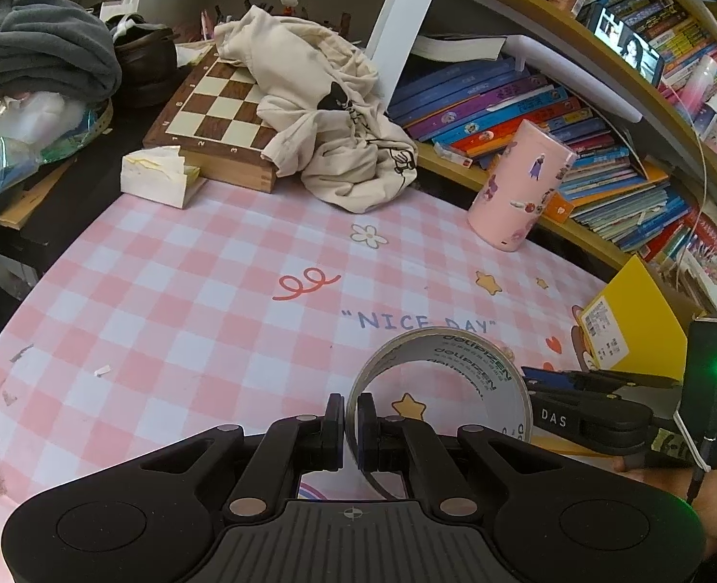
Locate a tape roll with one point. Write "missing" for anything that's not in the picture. [443, 392]
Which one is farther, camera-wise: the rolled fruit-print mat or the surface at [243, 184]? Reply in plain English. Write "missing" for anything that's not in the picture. missing
